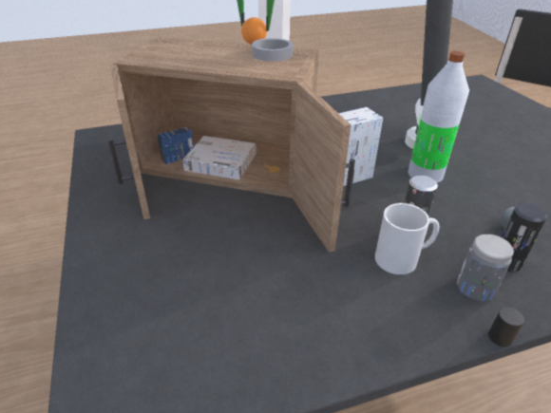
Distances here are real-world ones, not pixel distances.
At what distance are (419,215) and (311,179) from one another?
0.22m

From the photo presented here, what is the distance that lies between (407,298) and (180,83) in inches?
31.63

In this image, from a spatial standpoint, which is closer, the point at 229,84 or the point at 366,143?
the point at 366,143

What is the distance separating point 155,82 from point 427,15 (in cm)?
69.1

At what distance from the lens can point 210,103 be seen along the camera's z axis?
1169 mm

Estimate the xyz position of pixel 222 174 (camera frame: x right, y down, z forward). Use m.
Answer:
(-0.132, -0.081, 1.059)

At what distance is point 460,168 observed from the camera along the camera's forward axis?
3.734 ft

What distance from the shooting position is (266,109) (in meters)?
1.14

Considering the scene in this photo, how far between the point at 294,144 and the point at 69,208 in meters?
0.55

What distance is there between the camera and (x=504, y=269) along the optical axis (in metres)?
0.73

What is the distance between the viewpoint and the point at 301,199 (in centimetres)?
96.4

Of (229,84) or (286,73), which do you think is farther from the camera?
(229,84)

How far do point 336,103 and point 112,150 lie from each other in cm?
85.2

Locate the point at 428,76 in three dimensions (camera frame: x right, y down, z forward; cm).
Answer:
(39.3, -33.4, 109.7)

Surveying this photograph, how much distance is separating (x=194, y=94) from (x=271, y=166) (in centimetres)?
30.1

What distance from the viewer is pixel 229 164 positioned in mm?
1048

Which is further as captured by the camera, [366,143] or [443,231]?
[366,143]

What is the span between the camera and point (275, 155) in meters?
1.15

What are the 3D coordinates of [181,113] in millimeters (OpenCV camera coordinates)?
(-269, -268, 1211)

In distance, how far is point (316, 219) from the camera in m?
0.90

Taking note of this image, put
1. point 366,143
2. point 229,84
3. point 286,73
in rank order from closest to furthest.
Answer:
point 286,73 → point 366,143 → point 229,84

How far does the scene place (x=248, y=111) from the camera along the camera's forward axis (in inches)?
45.40

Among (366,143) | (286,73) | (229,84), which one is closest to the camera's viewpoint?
(286,73)
